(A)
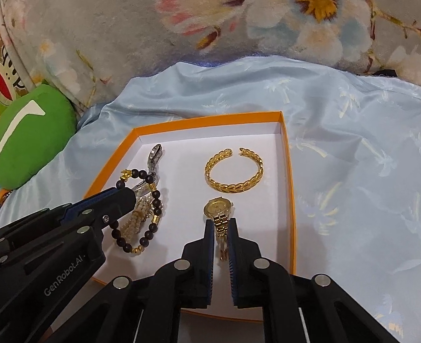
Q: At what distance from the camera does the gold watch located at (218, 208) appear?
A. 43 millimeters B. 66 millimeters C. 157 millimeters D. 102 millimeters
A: C
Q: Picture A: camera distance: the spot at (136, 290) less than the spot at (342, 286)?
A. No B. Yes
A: B
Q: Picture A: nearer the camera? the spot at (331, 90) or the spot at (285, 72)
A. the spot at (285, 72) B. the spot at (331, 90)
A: B
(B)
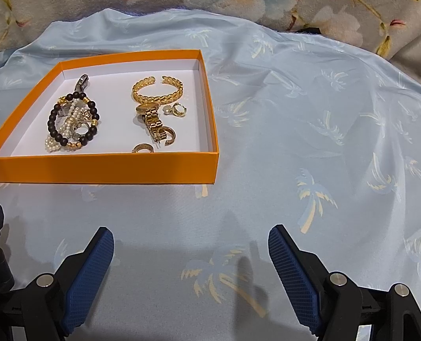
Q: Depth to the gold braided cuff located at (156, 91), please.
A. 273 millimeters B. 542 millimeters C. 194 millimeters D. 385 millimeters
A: A
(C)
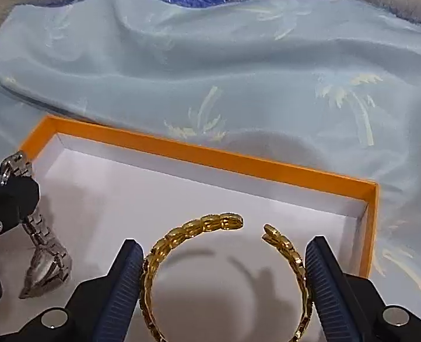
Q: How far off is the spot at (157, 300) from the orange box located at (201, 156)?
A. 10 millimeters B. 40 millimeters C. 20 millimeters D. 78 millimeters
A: D
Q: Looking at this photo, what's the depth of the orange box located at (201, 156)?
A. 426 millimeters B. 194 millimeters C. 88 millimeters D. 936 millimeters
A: B
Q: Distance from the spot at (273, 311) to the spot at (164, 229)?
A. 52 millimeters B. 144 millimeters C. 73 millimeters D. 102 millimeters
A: C
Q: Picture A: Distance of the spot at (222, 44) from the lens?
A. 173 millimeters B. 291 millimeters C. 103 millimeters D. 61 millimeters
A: B
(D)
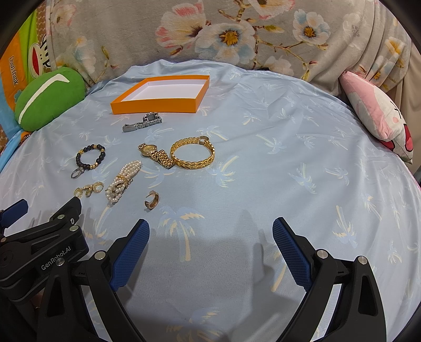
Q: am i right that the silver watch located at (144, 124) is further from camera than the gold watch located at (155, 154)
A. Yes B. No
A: A
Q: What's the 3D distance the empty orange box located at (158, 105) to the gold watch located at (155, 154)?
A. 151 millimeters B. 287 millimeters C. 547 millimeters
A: A
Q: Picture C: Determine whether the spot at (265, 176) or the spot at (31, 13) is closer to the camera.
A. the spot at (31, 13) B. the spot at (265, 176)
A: B
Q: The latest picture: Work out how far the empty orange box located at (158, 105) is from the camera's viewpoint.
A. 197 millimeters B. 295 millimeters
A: B
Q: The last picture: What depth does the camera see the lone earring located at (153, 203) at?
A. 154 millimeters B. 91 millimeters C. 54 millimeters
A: A
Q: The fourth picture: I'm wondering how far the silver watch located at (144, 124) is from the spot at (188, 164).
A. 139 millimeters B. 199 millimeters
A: A
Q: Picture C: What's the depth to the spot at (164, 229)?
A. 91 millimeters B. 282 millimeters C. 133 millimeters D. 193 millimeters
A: D
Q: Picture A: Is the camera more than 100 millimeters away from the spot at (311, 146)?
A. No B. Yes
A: B
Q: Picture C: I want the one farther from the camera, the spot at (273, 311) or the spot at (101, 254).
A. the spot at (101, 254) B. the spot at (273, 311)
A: A
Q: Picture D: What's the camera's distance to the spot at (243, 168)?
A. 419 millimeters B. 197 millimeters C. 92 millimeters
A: B
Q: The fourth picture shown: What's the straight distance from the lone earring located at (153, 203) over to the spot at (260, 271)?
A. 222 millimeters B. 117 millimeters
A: B
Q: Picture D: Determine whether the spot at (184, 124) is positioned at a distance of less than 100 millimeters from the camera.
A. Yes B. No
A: B
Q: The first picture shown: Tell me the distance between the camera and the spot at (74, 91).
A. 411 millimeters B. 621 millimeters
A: A
